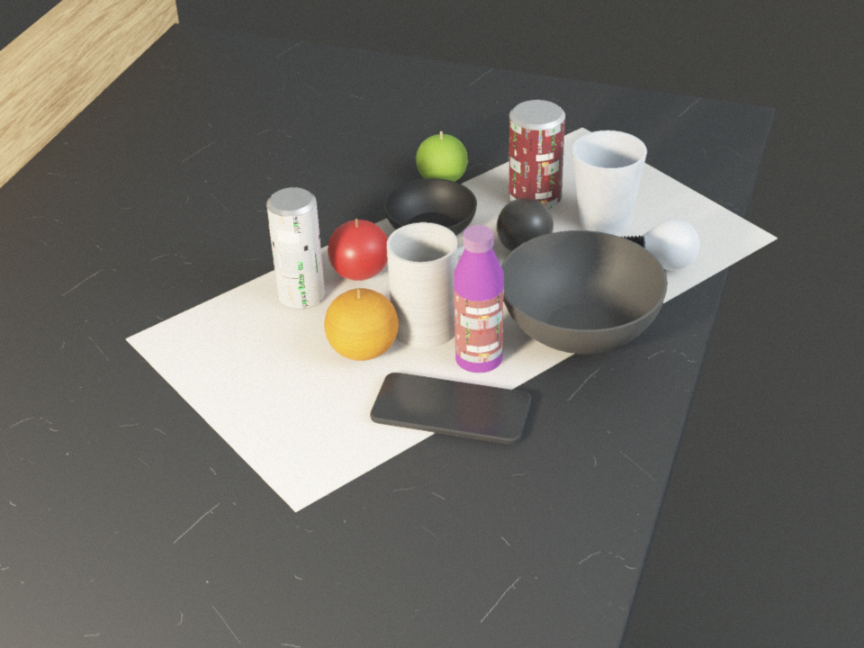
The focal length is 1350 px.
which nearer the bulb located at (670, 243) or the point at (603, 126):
the bulb located at (670, 243)
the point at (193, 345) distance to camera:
1.48 m
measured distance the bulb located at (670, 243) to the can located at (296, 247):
0.42 m
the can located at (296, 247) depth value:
1.46 m
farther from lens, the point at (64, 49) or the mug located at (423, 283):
the point at (64, 49)
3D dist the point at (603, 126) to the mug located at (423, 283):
0.52 m
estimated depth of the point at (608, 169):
1.54 m
